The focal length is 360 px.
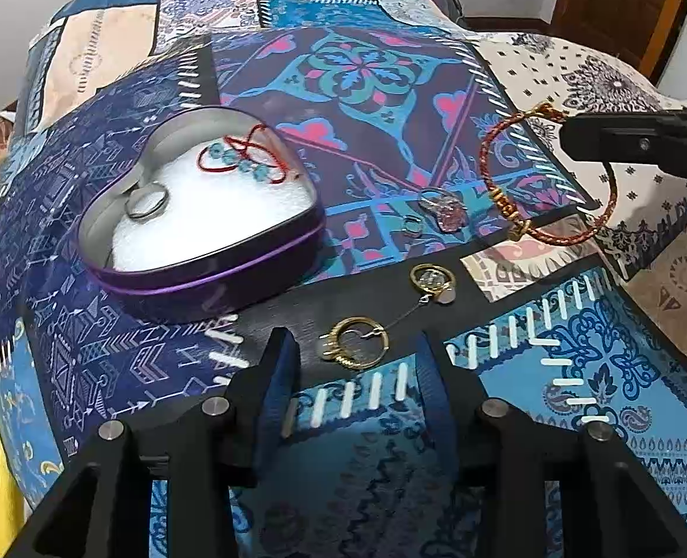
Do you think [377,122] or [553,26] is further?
[553,26]

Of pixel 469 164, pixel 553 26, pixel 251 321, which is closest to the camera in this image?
pixel 251 321

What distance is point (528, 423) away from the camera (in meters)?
0.070

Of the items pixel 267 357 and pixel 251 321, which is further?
pixel 251 321

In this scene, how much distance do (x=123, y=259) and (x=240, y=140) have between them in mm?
75

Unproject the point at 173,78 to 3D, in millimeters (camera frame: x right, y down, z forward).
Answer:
(-115, -130, 194)

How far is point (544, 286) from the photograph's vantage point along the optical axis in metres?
0.145

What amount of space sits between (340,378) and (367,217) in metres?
0.078

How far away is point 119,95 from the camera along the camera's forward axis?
18.8cm

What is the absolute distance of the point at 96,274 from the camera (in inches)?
4.29

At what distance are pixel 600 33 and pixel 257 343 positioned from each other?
84.09 inches

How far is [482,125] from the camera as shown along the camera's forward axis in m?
0.204

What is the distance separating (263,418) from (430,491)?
57mm

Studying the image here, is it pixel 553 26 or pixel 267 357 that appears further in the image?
pixel 553 26

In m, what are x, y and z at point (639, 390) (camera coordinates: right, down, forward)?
(0.126, 0.052, 0.111)

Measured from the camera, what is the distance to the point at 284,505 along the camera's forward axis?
0.309ft

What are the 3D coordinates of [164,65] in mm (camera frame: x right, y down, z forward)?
(-134, -153, 207)

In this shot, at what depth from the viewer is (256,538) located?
3.49 inches

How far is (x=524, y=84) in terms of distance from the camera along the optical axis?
22.6cm

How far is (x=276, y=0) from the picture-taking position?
0.438 m

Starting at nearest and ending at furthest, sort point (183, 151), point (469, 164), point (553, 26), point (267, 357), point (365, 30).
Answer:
point (267, 357) → point (183, 151) → point (469, 164) → point (365, 30) → point (553, 26)

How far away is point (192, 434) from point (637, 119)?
0.167m

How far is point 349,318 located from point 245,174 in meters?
0.075
